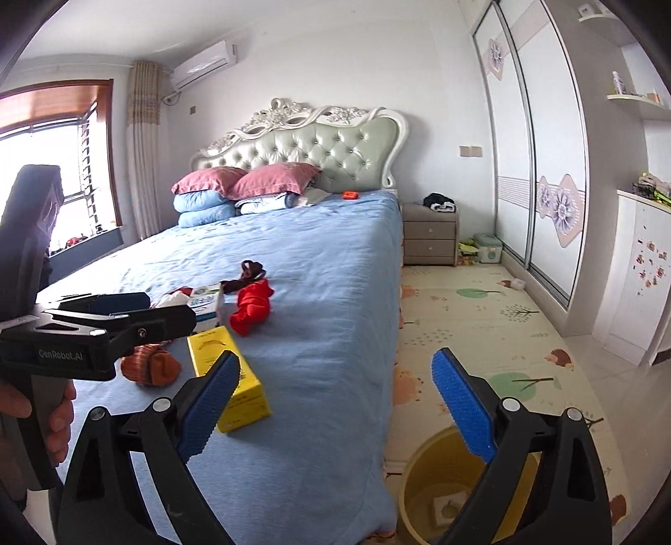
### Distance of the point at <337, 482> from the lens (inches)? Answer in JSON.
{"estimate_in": 6.2}

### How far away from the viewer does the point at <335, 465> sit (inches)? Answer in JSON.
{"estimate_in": 6.6}

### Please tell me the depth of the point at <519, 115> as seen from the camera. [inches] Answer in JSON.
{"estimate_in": 41.9}

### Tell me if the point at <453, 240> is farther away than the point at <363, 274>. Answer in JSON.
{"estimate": true}

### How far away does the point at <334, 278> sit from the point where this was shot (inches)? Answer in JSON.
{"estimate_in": 19.0}

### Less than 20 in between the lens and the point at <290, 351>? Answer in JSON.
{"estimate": true}

